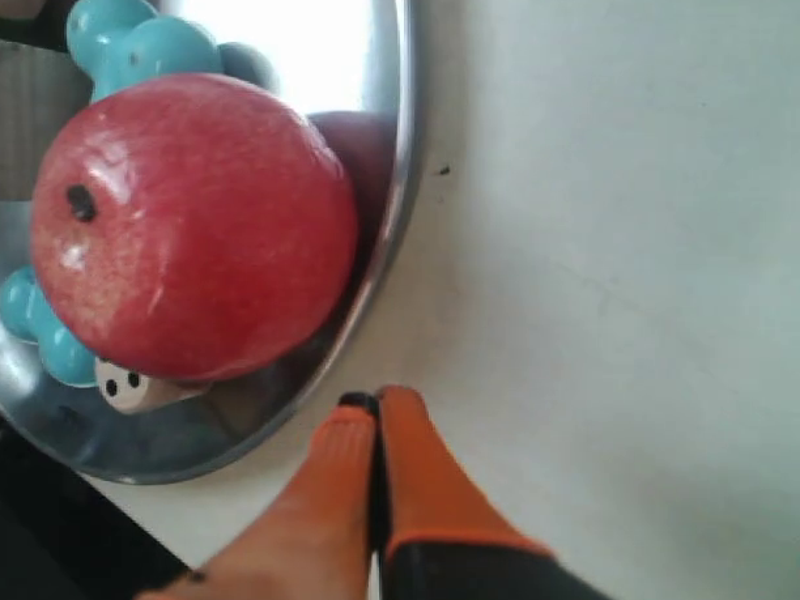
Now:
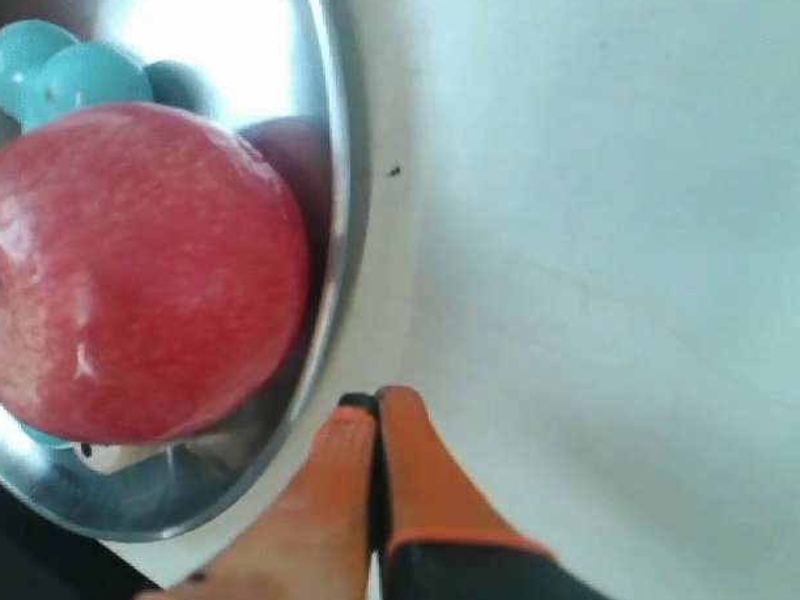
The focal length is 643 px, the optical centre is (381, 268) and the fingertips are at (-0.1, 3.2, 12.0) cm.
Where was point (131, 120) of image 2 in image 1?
[228, 90]
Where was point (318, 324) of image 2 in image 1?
[359, 297]
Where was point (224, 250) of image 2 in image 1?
[298, 214]
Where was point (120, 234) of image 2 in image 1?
[217, 186]
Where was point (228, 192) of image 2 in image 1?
[306, 166]
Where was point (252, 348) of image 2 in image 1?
[304, 307]
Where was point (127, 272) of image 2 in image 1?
[219, 220]
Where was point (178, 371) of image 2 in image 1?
[243, 315]
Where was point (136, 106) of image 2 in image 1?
[227, 79]
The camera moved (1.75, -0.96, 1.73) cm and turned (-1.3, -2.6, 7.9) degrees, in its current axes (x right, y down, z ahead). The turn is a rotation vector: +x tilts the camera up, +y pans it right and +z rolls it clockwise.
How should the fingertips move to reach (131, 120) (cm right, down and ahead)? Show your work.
Match in image 1: (228, 90)
Lens distortion: small
With the camera's turn undone = (228, 90) rotated by (1.3, 2.6, -7.9) degrees = (234, 97)
Parallax in x = 234 - 131 = 103 px
Pixels from centre = 234 - 381 = -147 px
Depth = (focal length * move right - pixels from centre * move ahead) / parallax = (643 * 1.75 - (-147) * 1.73) / 103 = (1125.25 - (-254.31)) / 103 = 1379.56 / 103 = 13.4 cm
Right of the camera = (x - centre x) * depth / focal length = (131 - 381) * 13.4 / 643 = -5.2 cm
Down from the camera = (y - centre y) * depth / focal length = (120 - 268) * 13.4 / 643 = -3.1 cm
From the fingertips = (right, down, depth) - fingertips = (-5.2, -3.1, 13.4) - (-0.1, 3.2, 12.0) = (-5.1, -6.3, 1.4) cm
Would closing now pinch that exact spot? no
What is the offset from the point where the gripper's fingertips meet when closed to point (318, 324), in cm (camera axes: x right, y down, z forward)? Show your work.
Match in image 1: (359, 297)
Lens distortion: small
With the camera's turn undone = (359, 297) rotated by (1.3, 2.6, -7.9) degrees = (391, 283)
Parallax in x = 391 - 318 = 73 px
Pixels from centre = 391 - 381 = 10 px
Depth = (focal length * move right - pixels from centre * move ahead) / parallax = (643 * 1.75 - 10 * 1.73) / 73 = (1125.25 - 17.3) / 73 = 1107.95 / 73 = 15.2 cm
Right of the camera = (x - centre x) * depth / focal length = (318 - 381) * 15.2 / 643 = -1.5 cm
Down from the camera = (y - centre y) * depth / focal length = (324 - 268) * 15.2 / 643 = 1.3 cm
From the fingertips = (right, down, depth) - fingertips = (-1.5, 1.3, 15.2) - (-0.1, 3.2, 12.0) = (-1.4, -1.9, 3.2) cm
Would closing now pinch that exact spot? no
